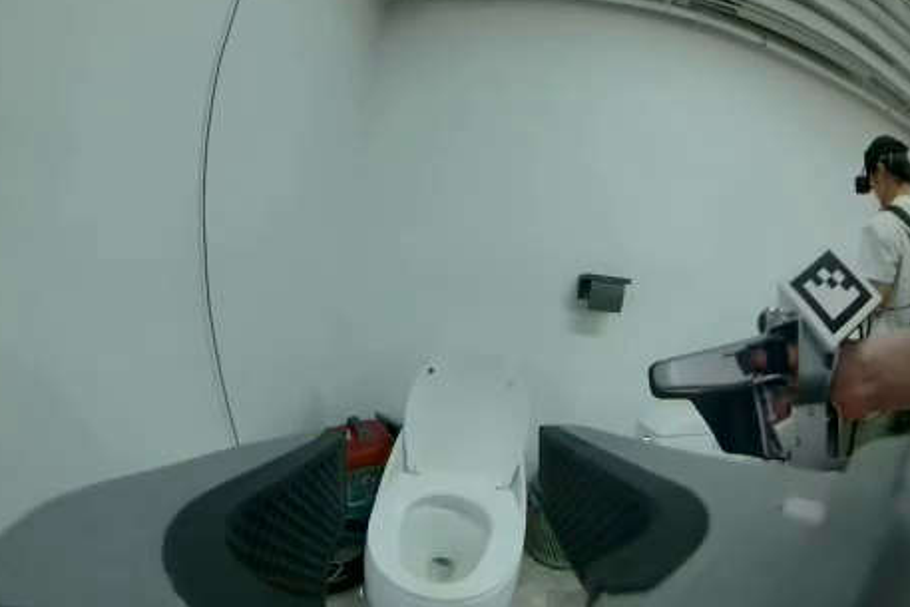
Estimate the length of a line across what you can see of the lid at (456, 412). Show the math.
Physical size ≈ 37.2 cm
Opposite edges: (408, 406), (527, 422)
Apparent size = √((527 - 408)² + (422 - 406)²) = 120 px
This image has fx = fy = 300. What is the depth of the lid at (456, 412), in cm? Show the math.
Distance = focal length × physical size / apparent size = 300 × 37.2 / 120 = 93.0 cm
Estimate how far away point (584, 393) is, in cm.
115.7
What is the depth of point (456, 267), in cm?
126.4
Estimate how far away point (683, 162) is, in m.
1.09
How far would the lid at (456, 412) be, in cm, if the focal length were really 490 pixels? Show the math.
Distance = focal length × physical size / apparent size = 490 × 37.2 / 120 = 151.9 cm
